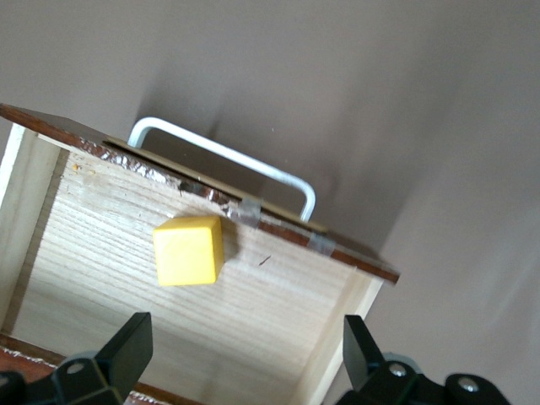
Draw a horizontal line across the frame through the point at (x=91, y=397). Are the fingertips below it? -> No.
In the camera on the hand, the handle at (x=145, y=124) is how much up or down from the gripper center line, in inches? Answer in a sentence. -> The up/down offset of the handle at (x=145, y=124) from the tool axis, in the end effector's frame, is 4.4 inches up.
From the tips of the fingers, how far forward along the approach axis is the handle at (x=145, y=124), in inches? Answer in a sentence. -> The along-axis distance from the fingertips to the handle at (x=145, y=124) works out to 4.8 inches.
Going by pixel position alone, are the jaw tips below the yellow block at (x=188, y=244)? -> Yes.
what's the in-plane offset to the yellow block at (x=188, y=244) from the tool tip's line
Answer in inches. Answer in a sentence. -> The end effector points straight at the yellow block at (x=188, y=244) after shifting 2.2 inches left and 0.6 inches up.
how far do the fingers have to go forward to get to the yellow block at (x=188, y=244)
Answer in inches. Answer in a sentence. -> Projected onto the approach axis, the distance from the fingertips to the yellow block at (x=188, y=244) comes to 4.2 inches.
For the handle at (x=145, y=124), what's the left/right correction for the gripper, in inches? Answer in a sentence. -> The side offset from the fingertips to the handle at (x=145, y=124) works out to 3.7 inches left.
